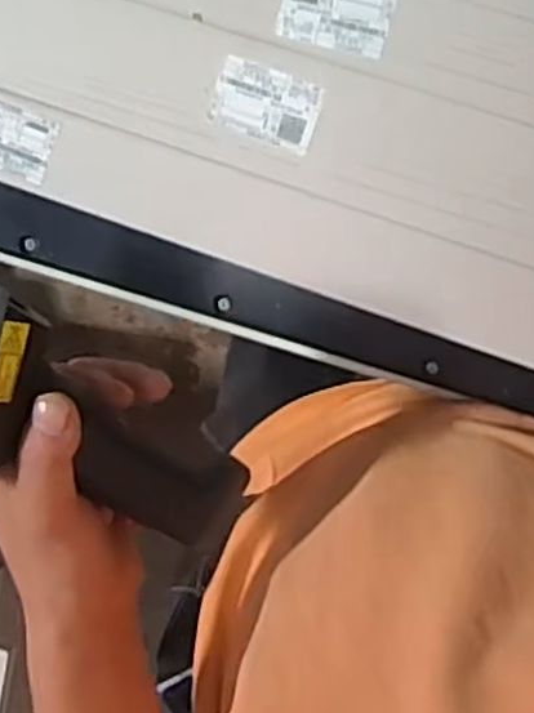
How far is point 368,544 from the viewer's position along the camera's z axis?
425 mm

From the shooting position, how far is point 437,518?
16.75 inches

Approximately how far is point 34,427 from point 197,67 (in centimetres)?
22.4

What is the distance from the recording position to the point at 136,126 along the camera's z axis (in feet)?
1.643

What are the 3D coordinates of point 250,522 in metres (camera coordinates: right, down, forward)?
(-0.010, 0.098, 0.565)

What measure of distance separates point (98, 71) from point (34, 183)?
0.076m

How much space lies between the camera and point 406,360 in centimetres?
52.6

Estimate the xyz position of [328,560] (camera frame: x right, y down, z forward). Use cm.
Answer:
(2.8, 9.1, 42.9)

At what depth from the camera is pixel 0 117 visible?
0.517 meters

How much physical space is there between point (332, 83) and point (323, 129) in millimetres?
25

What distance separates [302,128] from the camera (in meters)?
0.488

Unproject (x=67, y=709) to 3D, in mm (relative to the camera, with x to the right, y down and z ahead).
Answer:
(-93, 162, 445)

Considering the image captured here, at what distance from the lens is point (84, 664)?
441 millimetres

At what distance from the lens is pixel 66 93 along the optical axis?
506 mm

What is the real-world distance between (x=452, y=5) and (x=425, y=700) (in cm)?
33.1

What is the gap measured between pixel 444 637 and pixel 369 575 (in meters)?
0.060

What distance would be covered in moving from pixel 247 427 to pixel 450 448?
0.228 meters

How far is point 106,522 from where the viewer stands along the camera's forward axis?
1.452 feet
